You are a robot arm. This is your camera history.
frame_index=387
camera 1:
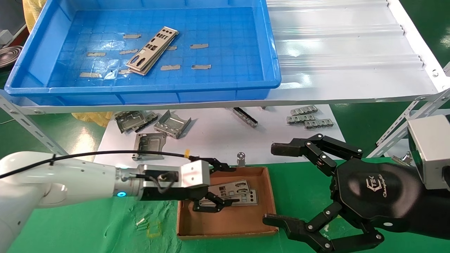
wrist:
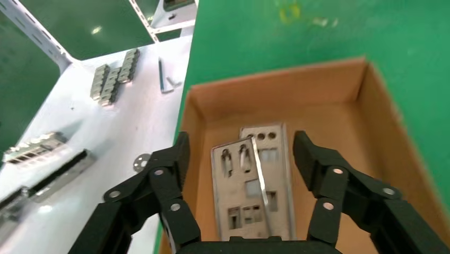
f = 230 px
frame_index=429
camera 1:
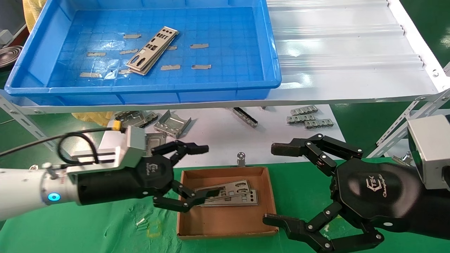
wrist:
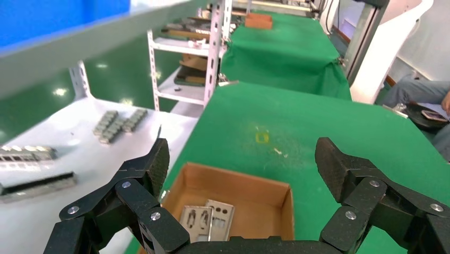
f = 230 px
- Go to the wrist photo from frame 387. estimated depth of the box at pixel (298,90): 9.3 in
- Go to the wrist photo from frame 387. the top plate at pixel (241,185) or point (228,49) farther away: point (228,49)
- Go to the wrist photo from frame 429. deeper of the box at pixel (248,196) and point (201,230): the box at pixel (248,196)
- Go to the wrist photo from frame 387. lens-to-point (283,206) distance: 7.8 in
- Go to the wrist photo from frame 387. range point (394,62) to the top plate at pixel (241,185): 8.8 in
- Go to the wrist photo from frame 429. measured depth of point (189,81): 69.4 in
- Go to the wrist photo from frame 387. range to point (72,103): 23.2 in
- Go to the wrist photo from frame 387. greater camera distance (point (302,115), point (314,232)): point (302,115)
